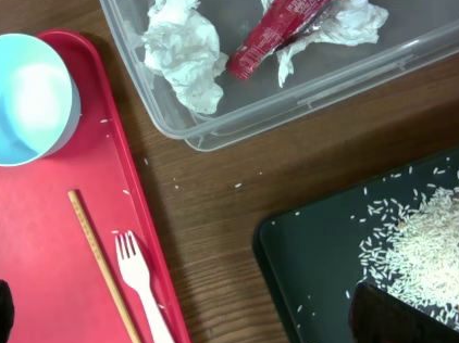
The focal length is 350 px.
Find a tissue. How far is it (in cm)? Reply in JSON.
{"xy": [185, 58], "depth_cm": 29.3}
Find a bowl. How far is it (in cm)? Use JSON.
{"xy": [15, 96], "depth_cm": 35.8}
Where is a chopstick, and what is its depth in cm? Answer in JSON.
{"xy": [73, 197], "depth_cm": 34.6}
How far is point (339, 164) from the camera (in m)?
0.32
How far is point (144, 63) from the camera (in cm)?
30.3
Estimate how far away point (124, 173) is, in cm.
34.2
